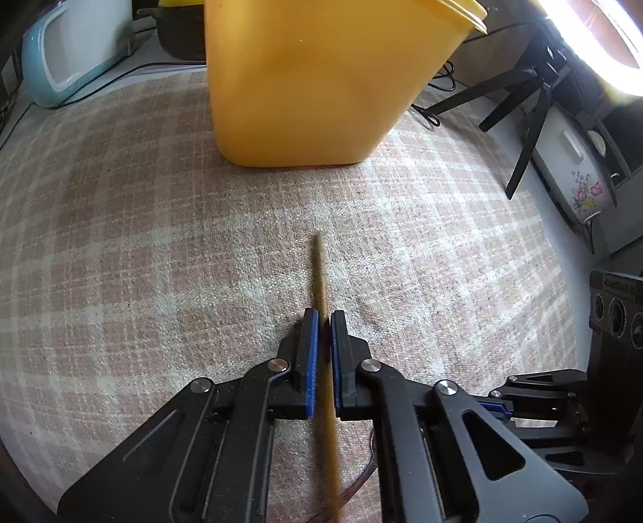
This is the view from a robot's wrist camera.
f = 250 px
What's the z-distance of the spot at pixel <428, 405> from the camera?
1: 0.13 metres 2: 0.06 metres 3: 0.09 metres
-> 2
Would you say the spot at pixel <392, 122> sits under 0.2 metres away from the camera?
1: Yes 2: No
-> 1
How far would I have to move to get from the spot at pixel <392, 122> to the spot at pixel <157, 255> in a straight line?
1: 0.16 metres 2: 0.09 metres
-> 1
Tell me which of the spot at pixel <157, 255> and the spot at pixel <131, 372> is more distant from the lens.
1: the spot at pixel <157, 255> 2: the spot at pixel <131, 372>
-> 1
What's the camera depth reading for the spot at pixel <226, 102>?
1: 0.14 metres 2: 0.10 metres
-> 2
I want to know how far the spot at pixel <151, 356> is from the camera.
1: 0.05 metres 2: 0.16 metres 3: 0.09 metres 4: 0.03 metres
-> 3
